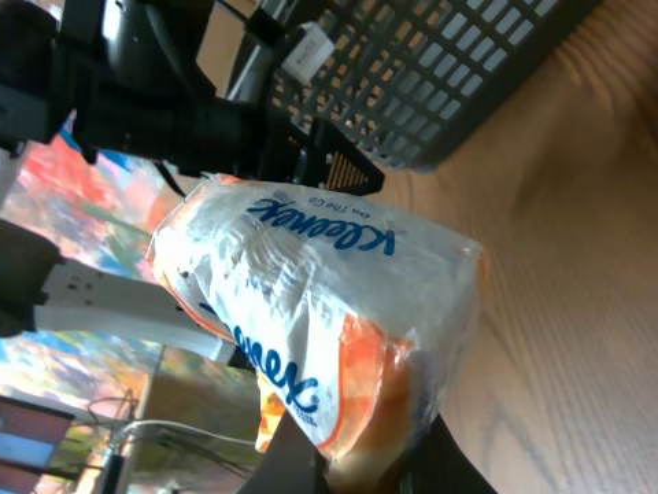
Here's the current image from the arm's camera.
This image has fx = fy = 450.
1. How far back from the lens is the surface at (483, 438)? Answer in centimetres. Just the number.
37.5
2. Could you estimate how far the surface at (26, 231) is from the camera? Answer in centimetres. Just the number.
45.2
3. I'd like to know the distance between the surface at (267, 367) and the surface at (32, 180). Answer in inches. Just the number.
45.6
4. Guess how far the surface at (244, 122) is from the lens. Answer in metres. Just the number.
0.312
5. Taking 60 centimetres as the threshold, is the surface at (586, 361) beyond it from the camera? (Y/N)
N.
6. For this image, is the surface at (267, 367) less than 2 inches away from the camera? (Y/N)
N.
